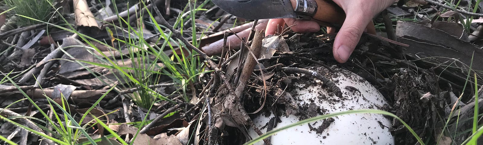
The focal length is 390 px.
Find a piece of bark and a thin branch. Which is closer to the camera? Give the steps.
Piece of bark: pixel (250, 62), depth ~ 29.9 cm
Thin branch: pixel (141, 87), depth ~ 39.5 cm
Depths: 29.9 < 39.5
Answer: piece of bark
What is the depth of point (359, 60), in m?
0.357
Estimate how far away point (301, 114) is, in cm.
29.6
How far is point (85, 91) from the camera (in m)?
0.423
